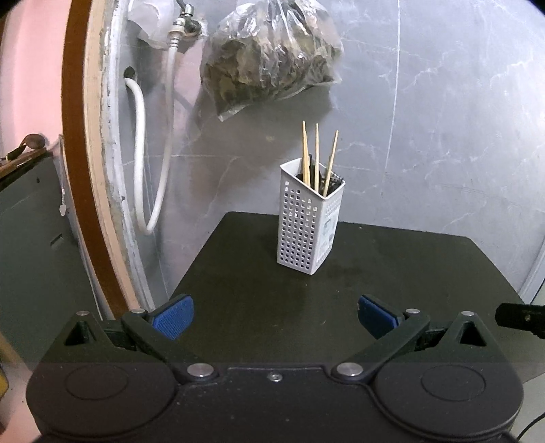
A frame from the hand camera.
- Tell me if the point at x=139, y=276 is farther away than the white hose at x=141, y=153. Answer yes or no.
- yes
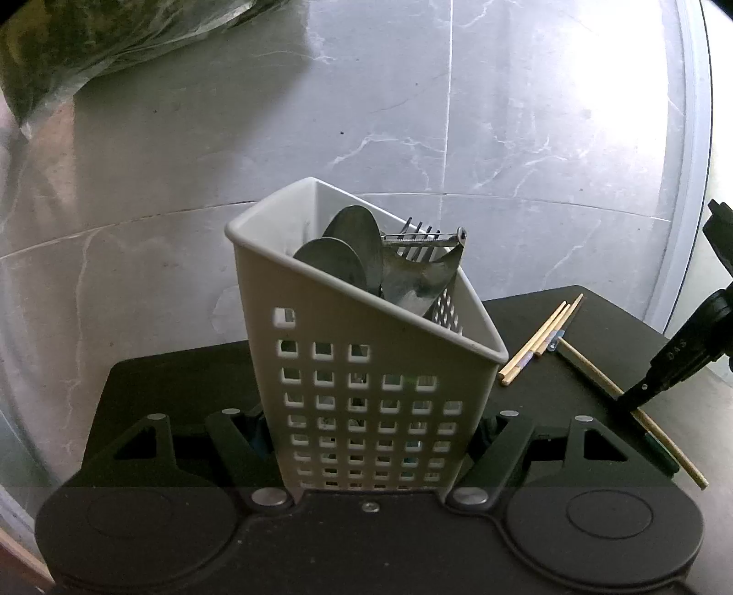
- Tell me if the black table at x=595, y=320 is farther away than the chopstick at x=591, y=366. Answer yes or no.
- yes
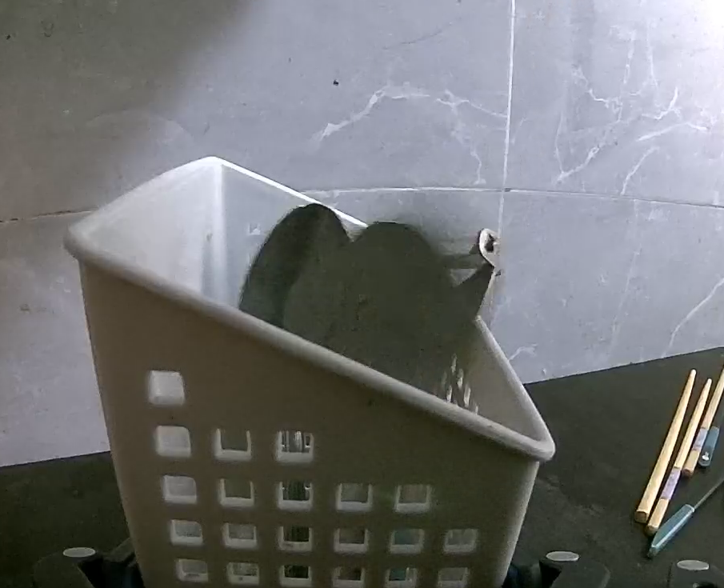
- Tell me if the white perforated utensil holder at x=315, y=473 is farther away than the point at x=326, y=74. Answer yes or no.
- no
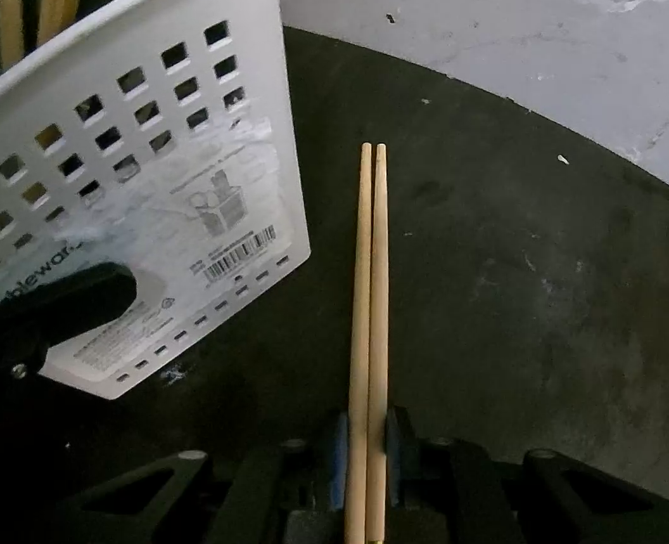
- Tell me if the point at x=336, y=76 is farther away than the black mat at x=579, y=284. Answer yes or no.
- yes
